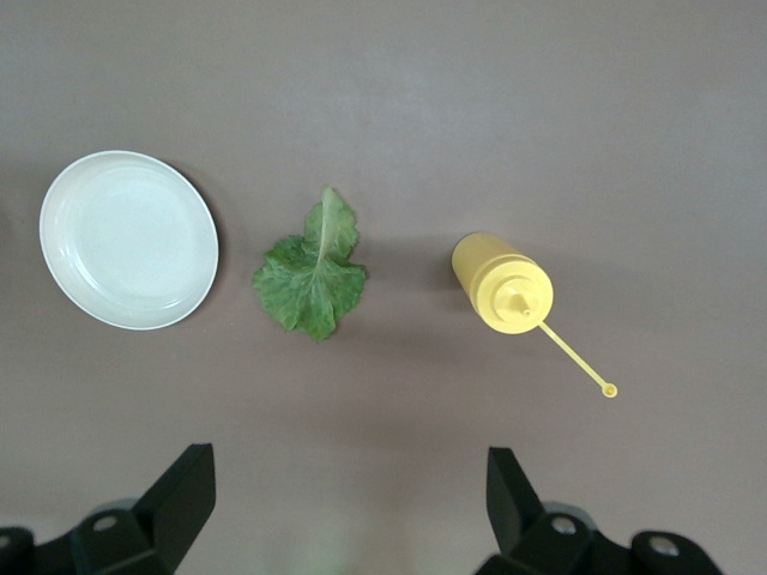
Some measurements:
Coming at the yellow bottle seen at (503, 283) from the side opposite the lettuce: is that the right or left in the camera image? right
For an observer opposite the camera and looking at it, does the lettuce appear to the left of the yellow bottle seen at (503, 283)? no
